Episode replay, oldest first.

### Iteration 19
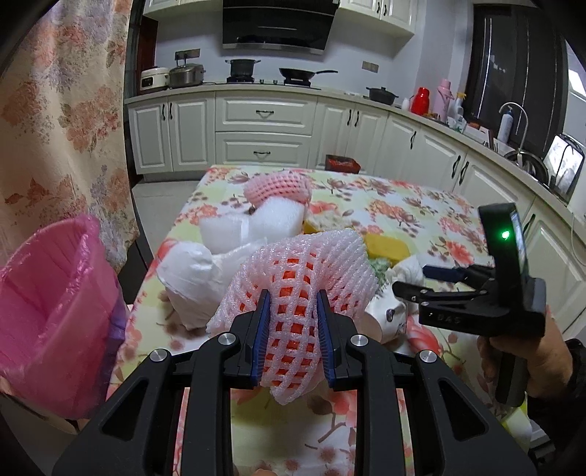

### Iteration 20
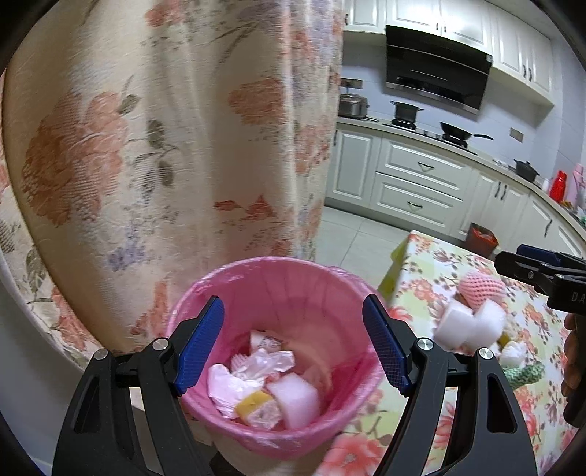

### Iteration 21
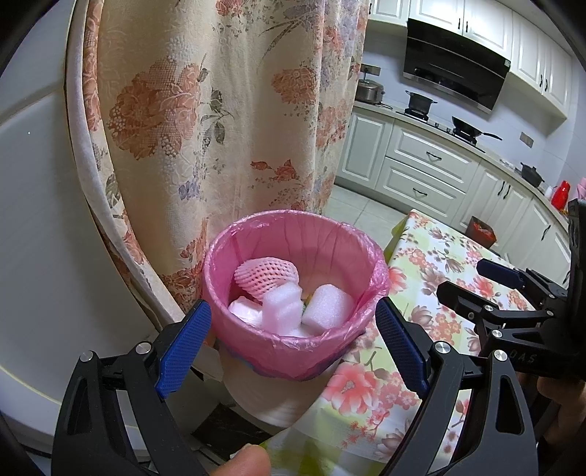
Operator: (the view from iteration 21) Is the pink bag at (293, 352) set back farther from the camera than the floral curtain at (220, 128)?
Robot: No
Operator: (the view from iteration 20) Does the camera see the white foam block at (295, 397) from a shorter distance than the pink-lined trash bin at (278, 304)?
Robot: Yes
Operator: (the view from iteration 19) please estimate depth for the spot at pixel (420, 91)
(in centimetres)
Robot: 118.3 cm
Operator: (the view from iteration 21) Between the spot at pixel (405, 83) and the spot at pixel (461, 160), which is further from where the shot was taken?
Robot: The spot at pixel (405, 83)
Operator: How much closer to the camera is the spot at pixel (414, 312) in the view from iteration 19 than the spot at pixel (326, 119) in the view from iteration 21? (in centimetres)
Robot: 21.4 cm
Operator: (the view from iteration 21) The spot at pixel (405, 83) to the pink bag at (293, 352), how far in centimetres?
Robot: 231.4 cm
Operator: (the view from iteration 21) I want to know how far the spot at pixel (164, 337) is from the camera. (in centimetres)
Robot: 7.9 cm
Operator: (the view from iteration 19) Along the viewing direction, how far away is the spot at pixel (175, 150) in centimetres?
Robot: 150.7 cm
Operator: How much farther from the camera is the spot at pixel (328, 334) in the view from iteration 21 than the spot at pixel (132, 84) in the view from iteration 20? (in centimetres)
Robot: 9.6 cm
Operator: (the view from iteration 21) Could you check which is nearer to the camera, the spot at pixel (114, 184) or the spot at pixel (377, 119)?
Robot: The spot at pixel (114, 184)
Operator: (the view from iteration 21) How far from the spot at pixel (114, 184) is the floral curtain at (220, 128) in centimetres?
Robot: 15.9 cm
